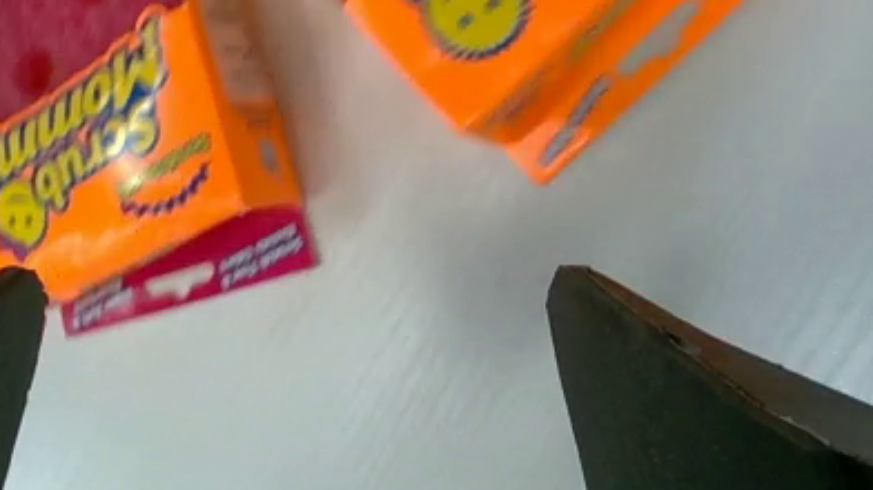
### Were the magenta pack located at (x=83, y=103) dragged directly away from the gripper, would it drift right or left in this view?
a) right b) left
b)

### Counting pixel columns from the left edge, does the magenta pack located at (x=83, y=103) come before the middle column?
a) yes b) no
a)

